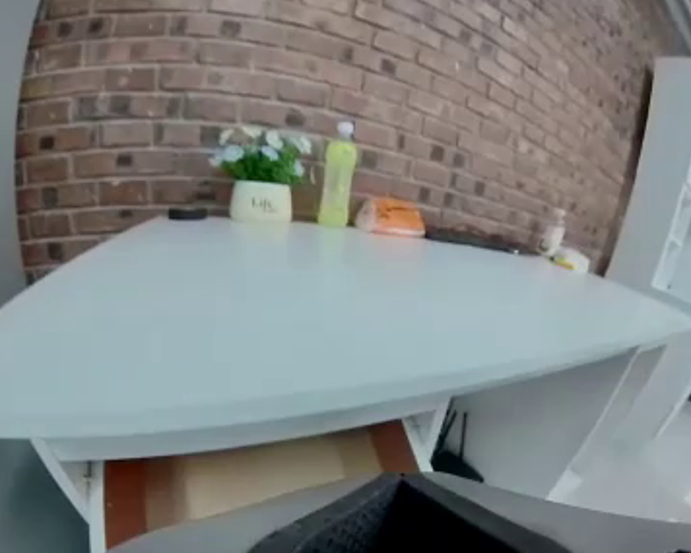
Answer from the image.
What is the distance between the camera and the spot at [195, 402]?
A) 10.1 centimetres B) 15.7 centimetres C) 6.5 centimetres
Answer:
A
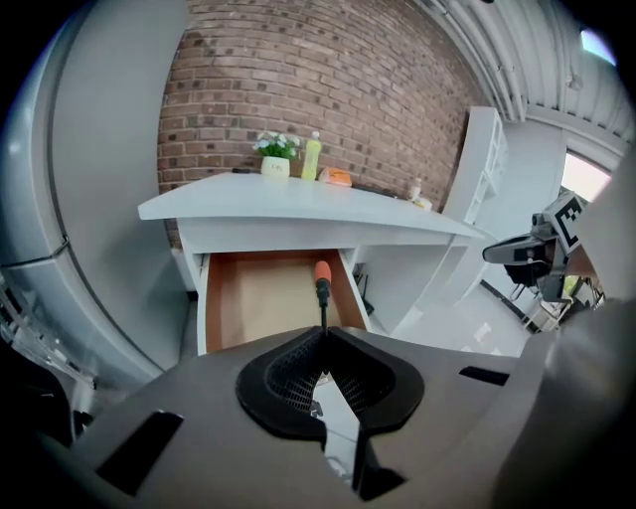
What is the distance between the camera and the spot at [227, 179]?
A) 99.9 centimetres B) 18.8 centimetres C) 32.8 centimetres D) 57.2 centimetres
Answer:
C
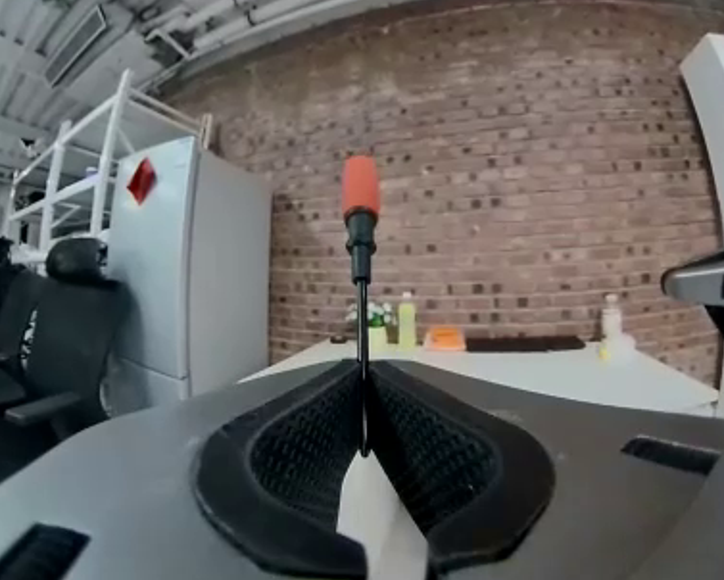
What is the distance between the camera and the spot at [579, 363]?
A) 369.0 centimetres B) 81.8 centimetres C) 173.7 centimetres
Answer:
B
